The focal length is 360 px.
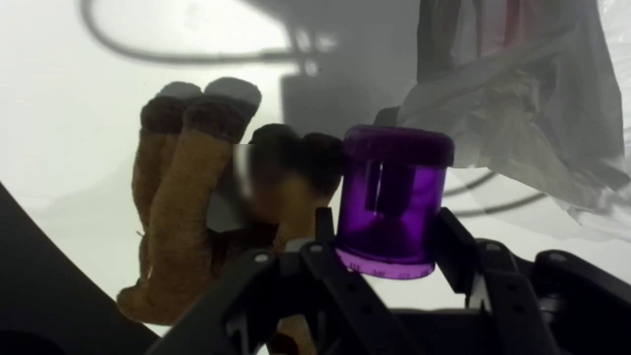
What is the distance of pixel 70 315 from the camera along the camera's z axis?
292mm

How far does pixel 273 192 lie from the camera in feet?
0.640

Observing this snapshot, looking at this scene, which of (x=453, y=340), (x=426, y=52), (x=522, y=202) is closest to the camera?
(x=453, y=340)

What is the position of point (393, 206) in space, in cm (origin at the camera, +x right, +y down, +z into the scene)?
(2.9, 1.0, 14.0)

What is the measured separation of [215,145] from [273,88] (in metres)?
0.053

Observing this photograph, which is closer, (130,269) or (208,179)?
(208,179)

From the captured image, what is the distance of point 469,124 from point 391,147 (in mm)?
52

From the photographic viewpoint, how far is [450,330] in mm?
89

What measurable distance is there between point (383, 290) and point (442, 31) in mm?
194

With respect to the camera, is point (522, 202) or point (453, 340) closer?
point (453, 340)

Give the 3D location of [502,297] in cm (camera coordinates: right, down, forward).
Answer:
(4.7, 3.0, 9.2)

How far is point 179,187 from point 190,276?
46 mm

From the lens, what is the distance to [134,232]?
252 mm

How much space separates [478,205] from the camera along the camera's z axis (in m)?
0.249

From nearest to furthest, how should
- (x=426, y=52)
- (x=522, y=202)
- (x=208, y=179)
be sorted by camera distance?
1. (x=208, y=179)
2. (x=426, y=52)
3. (x=522, y=202)

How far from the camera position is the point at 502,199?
0.248m

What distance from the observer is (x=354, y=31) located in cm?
19.0

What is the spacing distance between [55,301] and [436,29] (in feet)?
1.092

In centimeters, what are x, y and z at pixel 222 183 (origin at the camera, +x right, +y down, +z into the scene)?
(-6.1, 0.2, 23.3)

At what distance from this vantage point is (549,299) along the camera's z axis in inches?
4.48

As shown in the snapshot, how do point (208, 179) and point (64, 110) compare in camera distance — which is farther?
point (64, 110)

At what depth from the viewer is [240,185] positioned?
0.762ft

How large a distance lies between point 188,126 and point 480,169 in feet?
0.591
